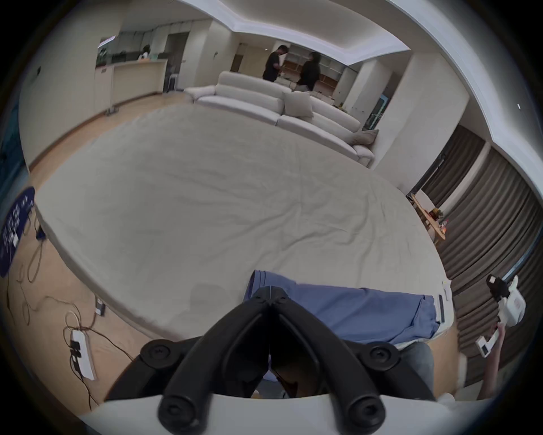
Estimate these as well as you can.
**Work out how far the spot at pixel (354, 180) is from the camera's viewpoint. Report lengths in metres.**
0.748

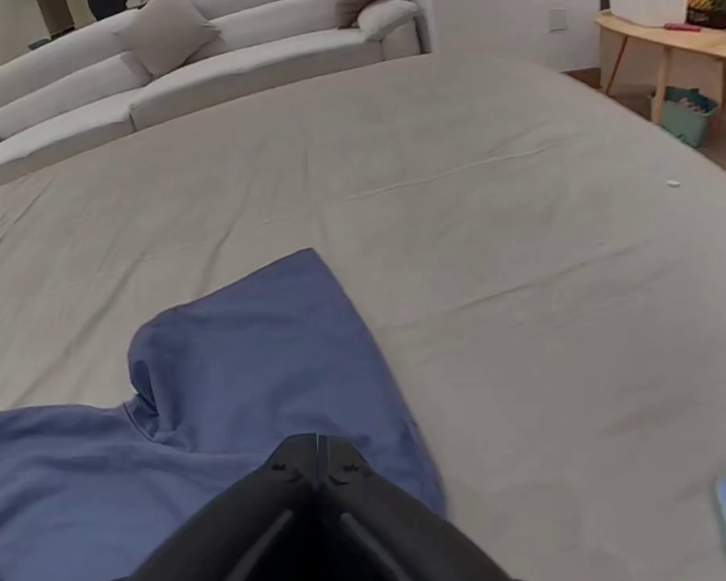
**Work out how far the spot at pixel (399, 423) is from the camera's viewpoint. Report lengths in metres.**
0.291

